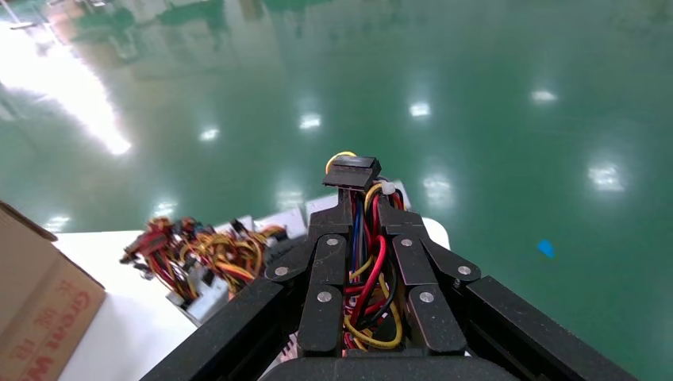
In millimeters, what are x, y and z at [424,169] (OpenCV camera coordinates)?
(378, -109, 1528)

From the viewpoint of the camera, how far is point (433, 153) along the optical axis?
62.55 inches

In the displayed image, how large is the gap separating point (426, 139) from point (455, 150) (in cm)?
16.1

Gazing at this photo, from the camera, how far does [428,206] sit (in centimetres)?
137.5

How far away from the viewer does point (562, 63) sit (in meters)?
1.924

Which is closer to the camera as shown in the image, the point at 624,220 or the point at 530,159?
the point at 624,220

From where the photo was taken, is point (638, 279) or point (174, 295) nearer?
point (174, 295)

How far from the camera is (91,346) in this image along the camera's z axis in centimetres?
64.4

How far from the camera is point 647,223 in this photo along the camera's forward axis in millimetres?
1168

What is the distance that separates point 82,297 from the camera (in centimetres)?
66.3

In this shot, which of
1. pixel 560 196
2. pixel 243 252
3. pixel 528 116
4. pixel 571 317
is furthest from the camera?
pixel 528 116

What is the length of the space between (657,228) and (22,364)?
169.3cm

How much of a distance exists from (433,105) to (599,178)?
833 millimetres

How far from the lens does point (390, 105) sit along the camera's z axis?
192.2 centimetres

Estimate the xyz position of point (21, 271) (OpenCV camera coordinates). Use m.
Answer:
(-0.511, 0.124, 0.551)

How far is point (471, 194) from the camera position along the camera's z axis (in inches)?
54.48

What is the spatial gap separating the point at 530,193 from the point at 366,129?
0.838 m

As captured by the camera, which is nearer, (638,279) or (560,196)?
(638,279)

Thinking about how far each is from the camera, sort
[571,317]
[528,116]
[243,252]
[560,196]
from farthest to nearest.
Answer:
[528,116], [560,196], [571,317], [243,252]

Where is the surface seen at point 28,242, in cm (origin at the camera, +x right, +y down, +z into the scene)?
(-51.1, 8.0, 56.4)

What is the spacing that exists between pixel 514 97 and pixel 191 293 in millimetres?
1827

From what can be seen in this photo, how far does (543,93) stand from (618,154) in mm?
520

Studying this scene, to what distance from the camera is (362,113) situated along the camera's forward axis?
193.0 cm
